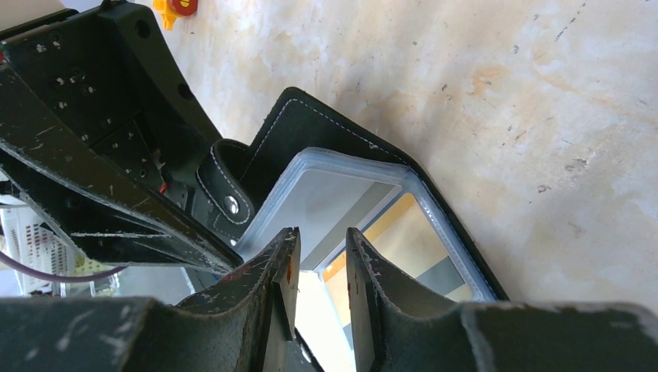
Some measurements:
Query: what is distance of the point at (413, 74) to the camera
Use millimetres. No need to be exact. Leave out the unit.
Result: 164
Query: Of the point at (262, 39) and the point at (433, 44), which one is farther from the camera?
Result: point at (262, 39)
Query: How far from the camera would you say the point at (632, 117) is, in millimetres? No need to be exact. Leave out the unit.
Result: 106
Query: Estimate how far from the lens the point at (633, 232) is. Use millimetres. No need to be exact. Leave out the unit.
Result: 108
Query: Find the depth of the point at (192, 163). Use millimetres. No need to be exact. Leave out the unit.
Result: 189
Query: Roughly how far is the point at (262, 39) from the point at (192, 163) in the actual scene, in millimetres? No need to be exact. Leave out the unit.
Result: 129
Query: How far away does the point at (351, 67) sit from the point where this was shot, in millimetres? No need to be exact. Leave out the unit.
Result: 195
